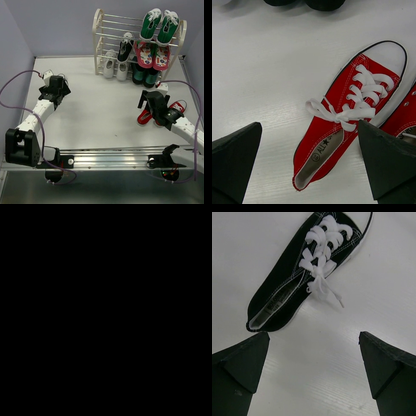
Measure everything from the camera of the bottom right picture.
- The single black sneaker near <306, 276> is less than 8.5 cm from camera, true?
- no
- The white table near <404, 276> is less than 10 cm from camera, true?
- no
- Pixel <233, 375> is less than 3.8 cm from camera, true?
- no
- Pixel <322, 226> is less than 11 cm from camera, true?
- no
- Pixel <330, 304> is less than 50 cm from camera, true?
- yes
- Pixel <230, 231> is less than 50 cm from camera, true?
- yes
